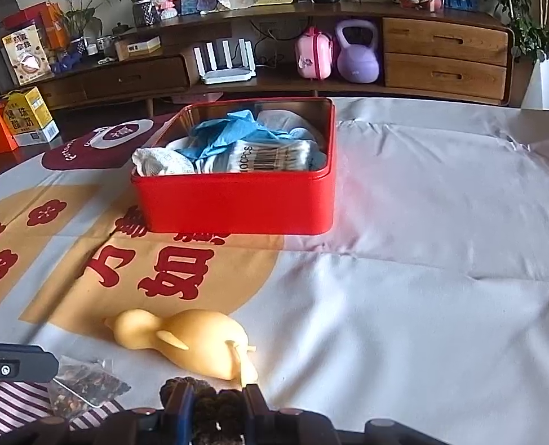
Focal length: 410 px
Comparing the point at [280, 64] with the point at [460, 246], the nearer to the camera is the point at [460, 246].
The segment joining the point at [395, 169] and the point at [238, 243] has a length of 202 millimetres.
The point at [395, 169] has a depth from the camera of 455 millimetres.
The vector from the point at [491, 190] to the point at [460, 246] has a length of 113 millimetres.
